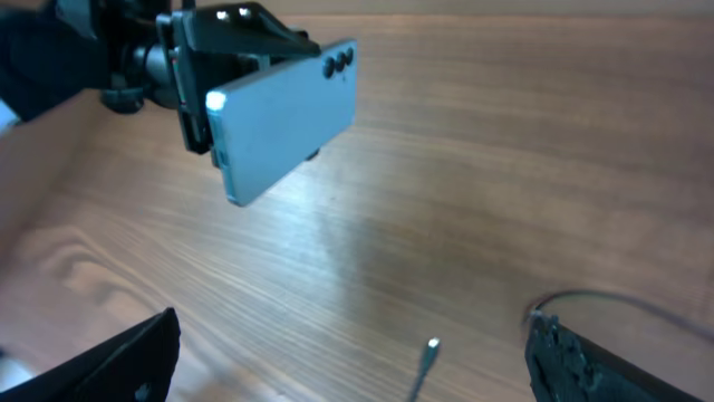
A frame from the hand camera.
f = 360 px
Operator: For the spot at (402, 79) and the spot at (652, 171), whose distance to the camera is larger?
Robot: The spot at (402, 79).
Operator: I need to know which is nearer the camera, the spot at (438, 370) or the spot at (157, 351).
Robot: The closer one is the spot at (157, 351).
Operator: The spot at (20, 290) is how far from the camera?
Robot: About 69.6 centimetres.
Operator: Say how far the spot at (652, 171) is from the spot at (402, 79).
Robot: About 35.4 centimetres.
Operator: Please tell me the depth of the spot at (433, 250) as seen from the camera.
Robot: Somewhere near 46.1 centimetres.
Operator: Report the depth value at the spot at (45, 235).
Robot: That's 73.7 centimetres.
